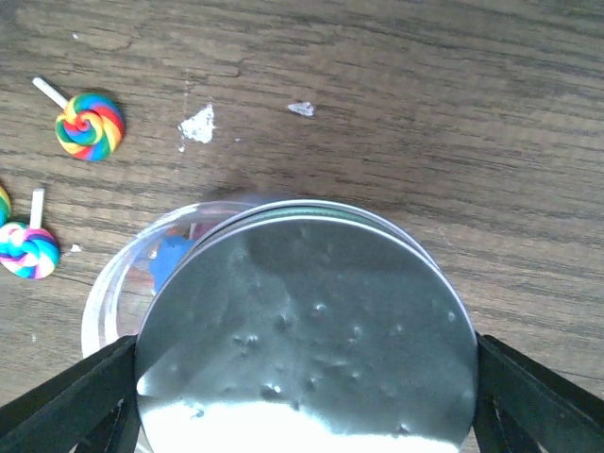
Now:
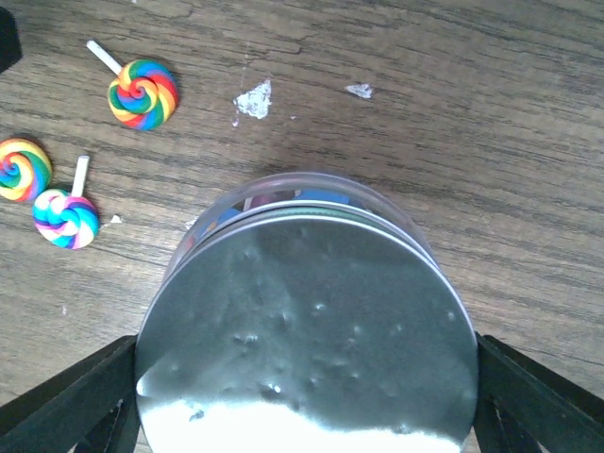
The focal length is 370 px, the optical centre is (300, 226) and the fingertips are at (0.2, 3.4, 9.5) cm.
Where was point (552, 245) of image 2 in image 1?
[513, 254]
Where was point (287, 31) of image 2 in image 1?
[224, 55]
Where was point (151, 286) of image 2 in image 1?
[115, 313]
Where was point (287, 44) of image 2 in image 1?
[225, 68]
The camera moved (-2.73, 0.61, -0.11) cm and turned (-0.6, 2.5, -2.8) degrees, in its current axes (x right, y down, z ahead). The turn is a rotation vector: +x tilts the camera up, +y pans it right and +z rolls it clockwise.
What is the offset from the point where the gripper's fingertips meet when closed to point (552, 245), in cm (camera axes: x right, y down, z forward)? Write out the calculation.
Same point in image 1: (513, 254)
Lens distortion: small
Without the rotation = (513, 254) rotated by (0.6, -2.5, 2.8) degrees = (490, 259)
Parallax in x = 490 - 552 = -62 px
Pixels from centre = 490 - 300 = 190 px
Depth = (focal length · move right - pixels from centre · move ahead) / parallax = (370 · (-2.73) - 190 · (-0.11)) / (-62) = (-1010.1 - (-20.9)) / (-62) = -989.2 / (-62) = 16.0 cm
Right of the camera ≈ 11.1 cm
Down from the camera ≈ 0.9 cm
From the fingertips = (right, down, depth) - fingertips = (11.1, 0.9, 16.0) - (0.2, 3.4, 9.5) = (10.9, -2.5, 6.5) cm
If I closed now, would that point be between the fingertips? no
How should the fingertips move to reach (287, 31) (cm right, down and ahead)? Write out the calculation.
Same point in image 1: (224, 55)
Lens distortion: small
Without the rotation = (224, 55) rotated by (0.6, -2.5, 2.8) degrees = (215, 45)
Parallax in x = 215 - 287 = -72 px
Pixels from centre = 215 - 300 = -85 px
Depth = (focal length · move right - pixels from centre · move ahead) / parallax = (370 · (-2.73) - (-85) · (-0.11)) / (-72) = (-1010.1 - 9.35) / (-72) = -1019.45 / (-72) = 14.2 cm
Right of the camera = (x - centre x) · depth / focal length = (287 - 300) · 14.2 / 370 = -0.5 cm
Down from the camera = (y - centre y) · depth / focal length = (31 - 226) · 14.2 / 370 = -7.5 cm
From the fingertips = (right, down, depth) - fingertips = (-0.5, -7.5, 14.2) - (0.2, 3.4, 9.5) = (-0.7, -10.9, 4.7) cm
If I closed now, would that point be between the fingertips? no
